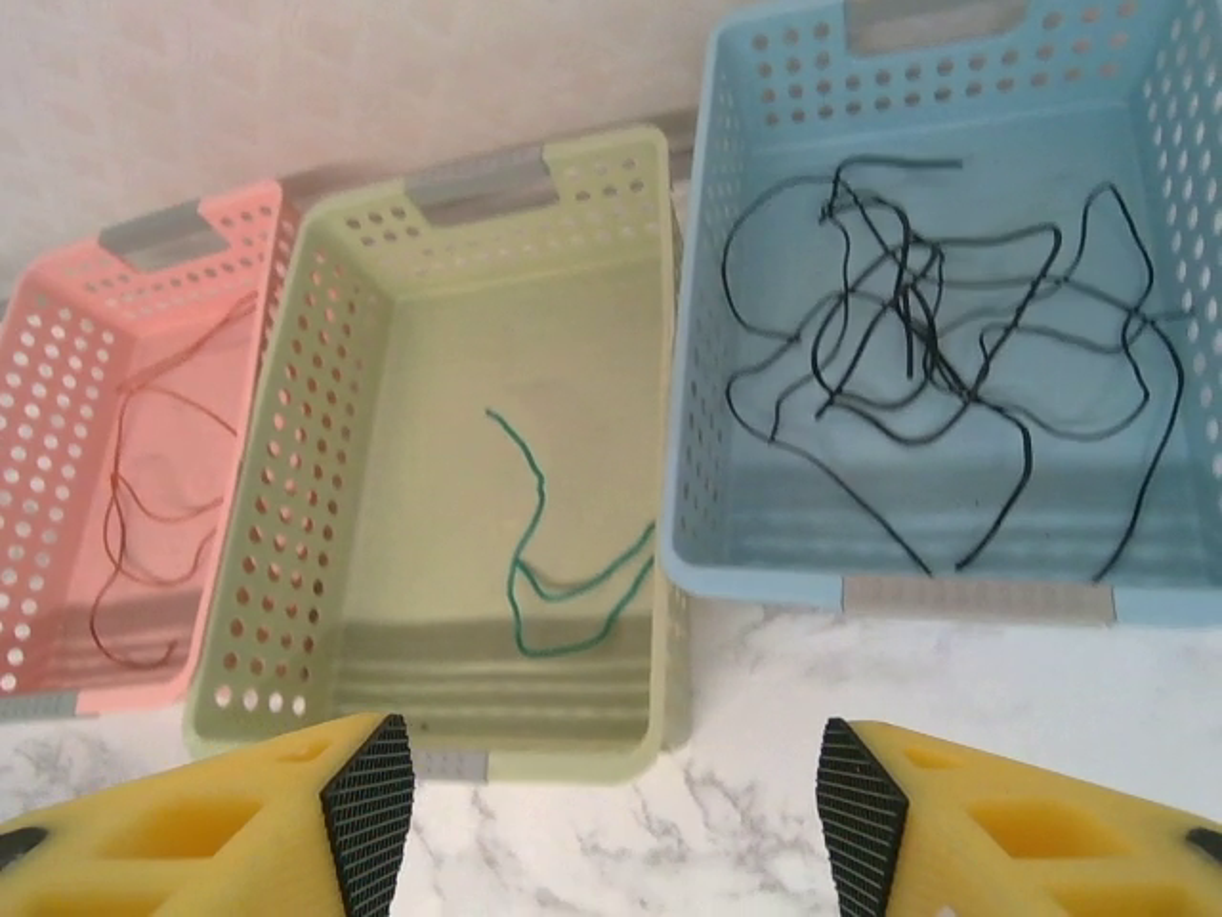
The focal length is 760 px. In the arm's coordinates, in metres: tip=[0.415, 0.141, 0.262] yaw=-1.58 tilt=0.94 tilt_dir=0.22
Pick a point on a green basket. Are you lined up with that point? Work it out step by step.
Green basket: at (503, 285)
Spot straight below the gripper: (802, 804)
Offset right in the image ≈ -0.146 m
Offset up in the image ≈ 0.288 m
Image right, in the arm's axes = (cos(yaw), sin(yaw)) = (cos(-1.58), sin(-1.58)) = (-0.009, -1.000)
Image up, in the arm's axes = (-sin(yaw), cos(yaw)) = (1.000, -0.009)
Move = offset right × image right + offset up × image up = -0.146 × (-0.009, -1.000) + 0.288 × (1.000, -0.009) = (0.289, 0.143) m
New position = tip + move = (0.415, 0.141) + (0.289, 0.143) = (0.704, 0.284) m
Length of the move = √(0.289² + 0.143²) = 0.322 m
Lined up (within 0.02 m)? 0.322 ≥ 0.02, so no
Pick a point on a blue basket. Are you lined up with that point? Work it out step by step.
Blue basket: at (1100, 90)
Spot straight below the gripper: (802, 804)
Offset right in the image ≈ 0.183 m
Offset up in the image ≈ 0.320 m
Image right, in the arm's axes = (cos(yaw), sin(yaw)) = (cos(-1.58), sin(-1.58)) = (-0.009, -1.000)
Image up, in the arm's axes = (-sin(yaw), cos(yaw)) = (1.000, -0.009)
Move = offset right × image right + offset up × image up = 0.183 × (-0.009, -1.000) + 0.320 × (1.000, -0.009) = (0.318, -0.186) m
New position = tip + move = (0.415, 0.141) + (0.318, -0.186) = (0.733, -0.045) m
Length of the move = √(0.318² + (-0.186)²) = 0.368 m
Lined up (within 0.02 m)? 0.368 ≥ 0.02, so no
